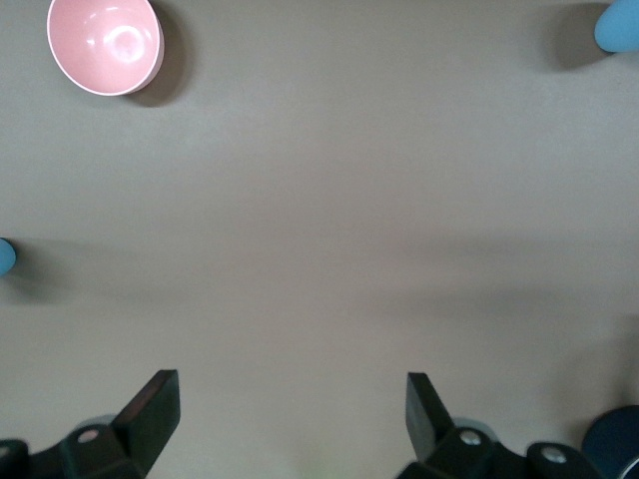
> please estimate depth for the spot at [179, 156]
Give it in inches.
21.0 inches
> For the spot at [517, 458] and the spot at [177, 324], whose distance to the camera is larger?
the spot at [177, 324]
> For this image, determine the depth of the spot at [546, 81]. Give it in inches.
19.4 inches
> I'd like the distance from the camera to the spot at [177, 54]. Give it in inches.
19.9 inches
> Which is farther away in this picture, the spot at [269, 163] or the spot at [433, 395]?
the spot at [269, 163]
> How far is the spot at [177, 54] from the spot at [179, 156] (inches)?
5.2 inches
